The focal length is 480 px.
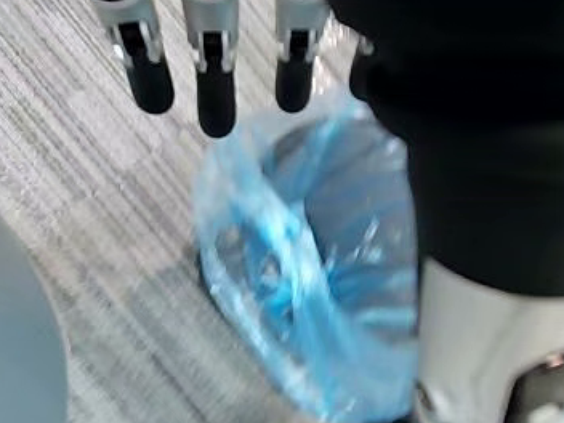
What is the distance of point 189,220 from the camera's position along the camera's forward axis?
1.978 ft

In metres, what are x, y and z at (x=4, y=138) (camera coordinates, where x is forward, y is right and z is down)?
(0.539, -0.318, -0.084)

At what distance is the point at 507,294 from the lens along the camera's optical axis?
66 millimetres

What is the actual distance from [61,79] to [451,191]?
0.609 m

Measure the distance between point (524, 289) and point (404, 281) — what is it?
438 millimetres

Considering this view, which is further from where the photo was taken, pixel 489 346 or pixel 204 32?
pixel 204 32

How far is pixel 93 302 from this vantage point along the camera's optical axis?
541 millimetres

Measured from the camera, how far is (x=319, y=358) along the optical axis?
30.0cm

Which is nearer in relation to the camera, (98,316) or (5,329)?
(5,329)

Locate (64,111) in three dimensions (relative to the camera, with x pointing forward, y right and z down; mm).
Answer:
(570, -261, -121)

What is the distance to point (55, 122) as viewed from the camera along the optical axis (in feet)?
1.847

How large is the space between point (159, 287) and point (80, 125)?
0.218 meters

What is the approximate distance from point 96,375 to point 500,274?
1.793ft

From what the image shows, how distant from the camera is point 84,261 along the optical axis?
0.545 m

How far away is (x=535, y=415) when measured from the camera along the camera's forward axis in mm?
78

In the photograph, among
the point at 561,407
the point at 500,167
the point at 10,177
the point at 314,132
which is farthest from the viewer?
the point at 10,177

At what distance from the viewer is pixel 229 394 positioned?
58.1 centimetres

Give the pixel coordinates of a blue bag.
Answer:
(289, 279)
